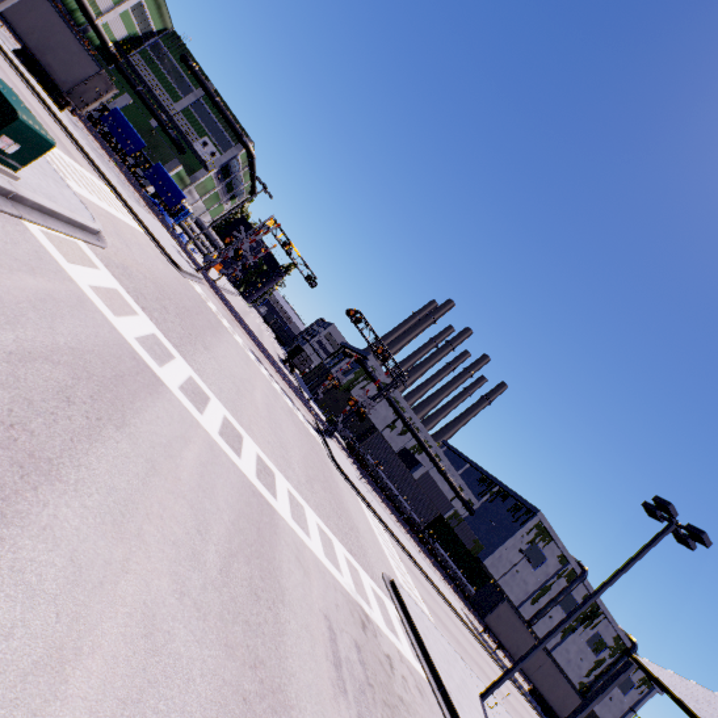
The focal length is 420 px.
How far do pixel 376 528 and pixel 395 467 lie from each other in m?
21.2

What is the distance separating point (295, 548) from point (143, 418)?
14.7ft

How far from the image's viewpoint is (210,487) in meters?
7.30

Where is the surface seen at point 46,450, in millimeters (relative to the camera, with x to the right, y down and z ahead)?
(-3189, 937, 4244)

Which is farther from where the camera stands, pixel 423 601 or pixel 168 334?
pixel 423 601

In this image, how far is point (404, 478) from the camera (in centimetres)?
4583

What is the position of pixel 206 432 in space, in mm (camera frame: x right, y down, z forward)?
(-3336, 1607, 9134)

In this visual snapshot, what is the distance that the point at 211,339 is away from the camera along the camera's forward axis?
1848 centimetres

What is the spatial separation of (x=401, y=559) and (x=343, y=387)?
37.1 m

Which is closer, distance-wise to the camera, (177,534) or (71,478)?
(71,478)

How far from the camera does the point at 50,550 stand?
137 inches

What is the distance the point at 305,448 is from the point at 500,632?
28646mm

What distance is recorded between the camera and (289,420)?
23037 millimetres

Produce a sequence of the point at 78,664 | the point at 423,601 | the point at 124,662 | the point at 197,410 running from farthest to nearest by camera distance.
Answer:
1. the point at 423,601
2. the point at 197,410
3. the point at 124,662
4. the point at 78,664

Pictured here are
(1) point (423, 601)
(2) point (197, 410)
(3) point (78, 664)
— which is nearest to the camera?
(3) point (78, 664)

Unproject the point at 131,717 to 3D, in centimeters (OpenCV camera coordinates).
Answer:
(-170, 267, 311)

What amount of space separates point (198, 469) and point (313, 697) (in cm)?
383

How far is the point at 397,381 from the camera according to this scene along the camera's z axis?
37.5 m

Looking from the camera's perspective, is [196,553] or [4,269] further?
[4,269]

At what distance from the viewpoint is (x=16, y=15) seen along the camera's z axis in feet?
78.4

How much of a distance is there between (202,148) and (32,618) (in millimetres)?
62957

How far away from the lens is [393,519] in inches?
1602

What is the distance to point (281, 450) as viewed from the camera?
49.9 feet
